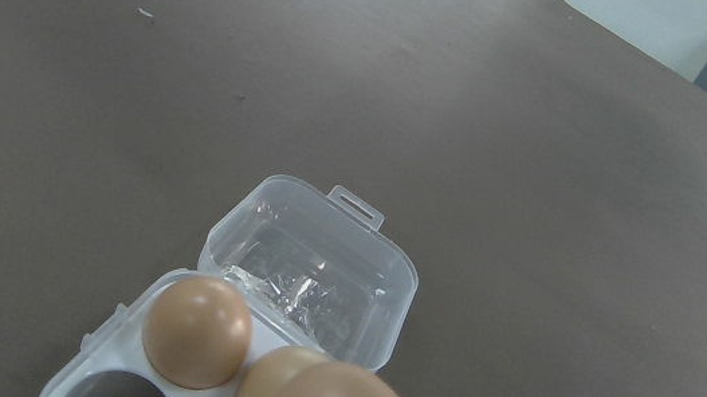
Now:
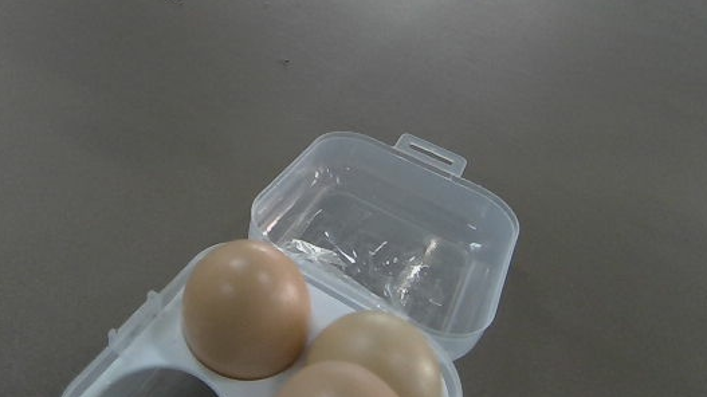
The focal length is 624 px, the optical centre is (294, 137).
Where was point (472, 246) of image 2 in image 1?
[378, 291]
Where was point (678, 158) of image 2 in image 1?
[551, 240]
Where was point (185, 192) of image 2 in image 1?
[142, 208]
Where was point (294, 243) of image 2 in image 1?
[233, 269]
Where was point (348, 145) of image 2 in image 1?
[290, 190]
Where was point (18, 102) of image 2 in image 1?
out of view
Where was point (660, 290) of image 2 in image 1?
[517, 352]
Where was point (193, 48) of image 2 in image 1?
[161, 68]
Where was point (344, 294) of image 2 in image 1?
[275, 326]
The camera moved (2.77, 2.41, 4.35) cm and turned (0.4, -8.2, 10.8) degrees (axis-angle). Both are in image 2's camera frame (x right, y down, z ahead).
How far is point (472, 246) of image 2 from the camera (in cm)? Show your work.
In image 1: (378, 291)
Lens distortion: small
With the camera's turn undone = (378, 291) rotated by (-0.4, 8.2, -10.8) degrees = (500, 273)
Shift in x = 500 - 472 = 28 px
Pixels from centre = 500 - 294 = 206 px
Depth = (focal length * move right - pixels from centre * move ahead) / shift = (624 * 2.77 - 206 * 4.35) / 28 = (1728.48 - 896.1) / 28 = 832.38 / 28 = 29.7 cm
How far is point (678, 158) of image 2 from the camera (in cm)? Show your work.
In image 1: (551, 240)
Lens distortion: small
With the camera's turn undone = (551, 240) rotated by (-0.4, 8.2, -10.8) degrees = (680, 190)
Shift in y = 190 - 158 = 32 px
Pixels from centre = 190 - 137 = 53 px
Depth = (focal length * move down - pixels from centre * move ahead) / shift = (624 * 2.41 - 53 * 4.35) / 32 = (1503.84 - 230.55) / 32 = 1273.29 / 32 = 39.8 cm
